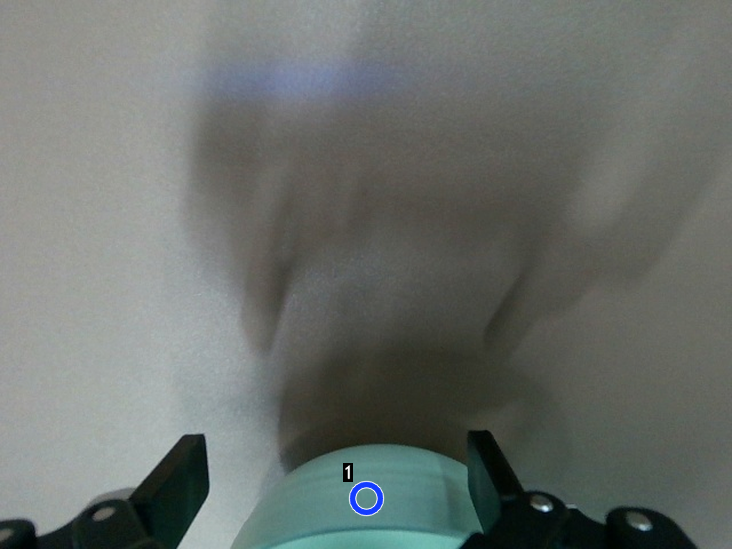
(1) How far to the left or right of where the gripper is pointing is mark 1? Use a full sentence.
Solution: The arm's lateral step to align the jaws with mark 1 is 10 millimeters right.
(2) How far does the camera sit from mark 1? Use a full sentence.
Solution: The camera is separated from mark 1 by 146 millimeters.
